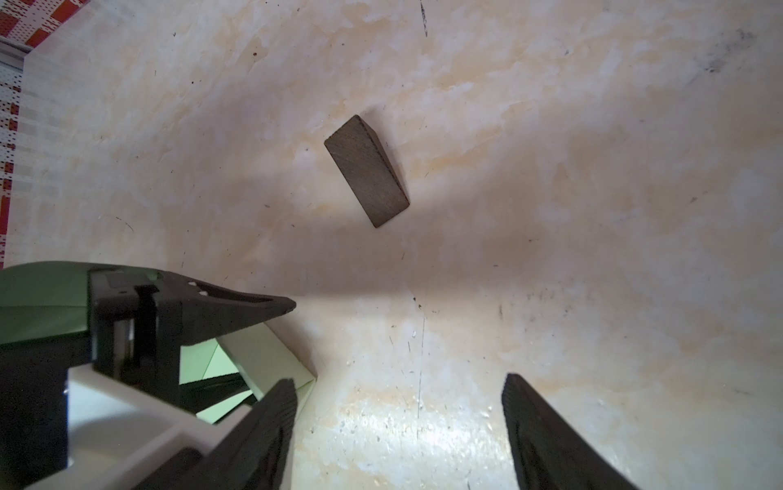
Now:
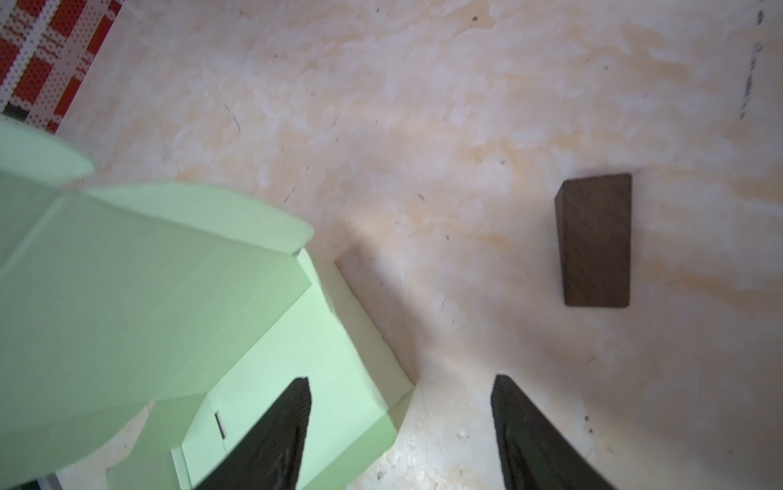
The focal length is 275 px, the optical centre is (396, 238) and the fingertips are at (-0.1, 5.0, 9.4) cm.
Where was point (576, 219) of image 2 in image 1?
[344, 164]
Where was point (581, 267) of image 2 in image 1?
[368, 195]
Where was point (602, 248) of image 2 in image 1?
[371, 175]
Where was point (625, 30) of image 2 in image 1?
[345, 12]
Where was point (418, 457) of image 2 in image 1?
[330, 399]
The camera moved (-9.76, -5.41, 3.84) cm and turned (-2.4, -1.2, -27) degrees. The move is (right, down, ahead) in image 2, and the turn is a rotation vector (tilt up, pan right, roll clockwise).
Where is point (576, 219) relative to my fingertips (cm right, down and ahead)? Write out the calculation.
Match in image 1: (344, 164)
Lens distortion: small
Without the rotation = (344, 164) rotated by (2.4, 1.2, 27) degrees = (391, 138)
Shift in x = 391 - 576 = -185 px
Pixels from centre = 391 - 396 = -5 px
Depth = (focal length · move right - pixels from centre · move ahead) / shift = (275 · (-9.76) - (-5) · 3.84) / (-185) = (-2684 - (-19.2)) / (-185) = -2664.8 / (-185) = 14.4 cm
Right of the camera = (x - centre x) · depth / focal length = (576 - 396) · 14.4 / 275 = 9.4 cm
Down from the camera = (y - centre y) · depth / focal length = (219 - 238) · 14.4 / 275 = -1.0 cm
From the fingertips = (right, down, depth) - fingertips = (9.4, -1.0, 14.4) - (-0.1, 5.0, 9.4) = (9.5, -6.0, 5.0) cm
Is that point where the fingertips would close? no
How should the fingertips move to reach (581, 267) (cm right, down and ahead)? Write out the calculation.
Match in image 1: (368, 195)
Lens distortion: small
Without the rotation = (368, 195) rotated by (2.4, 1.2, 27) degrees = (399, 177)
Shift in x = 399 - 581 = -182 px
Pixels from centre = 399 - 396 = 3 px
Depth = (focal length · move right - pixels from centre · move ahead) / shift = (275 · (-9.76) - 3 · 3.84) / (-182) = (-2684 - 11.52) / (-182) = -2695.52 / (-182) = 14.8 cm
Right of the camera ≈ 9.9 cm
Down from the camera ≈ 1.4 cm
From the fingertips = (right, down, depth) - fingertips = (9.9, 1.4, 14.8) - (-0.1, 5.0, 9.4) = (10.0, -3.6, 5.4) cm
Is that point where the fingertips would close? no
